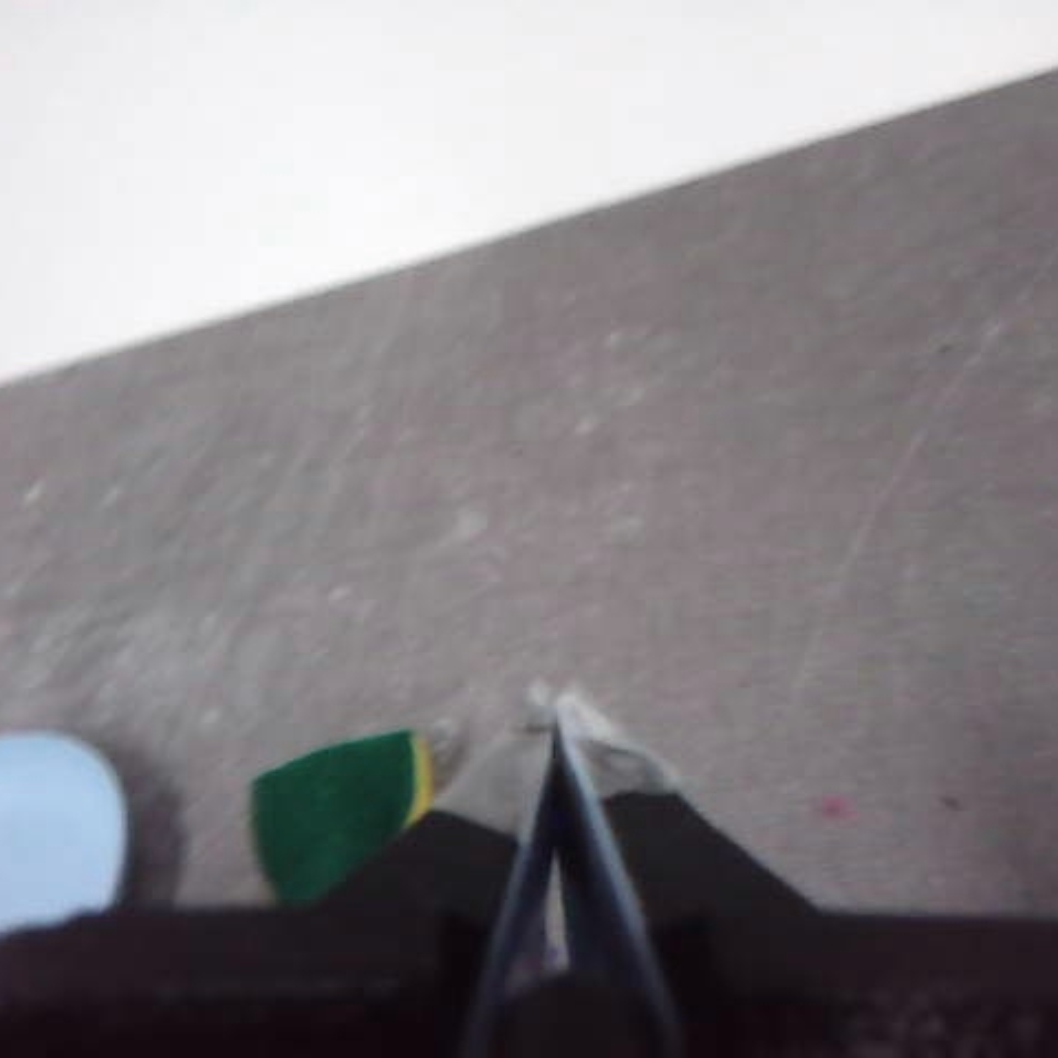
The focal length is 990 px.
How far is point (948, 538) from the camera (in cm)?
40.2
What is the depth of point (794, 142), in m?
0.71
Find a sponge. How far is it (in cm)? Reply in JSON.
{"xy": [331, 805], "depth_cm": 35.9}
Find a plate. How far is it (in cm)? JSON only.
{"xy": [3, 836], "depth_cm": 44.4}
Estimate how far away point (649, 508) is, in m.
0.47
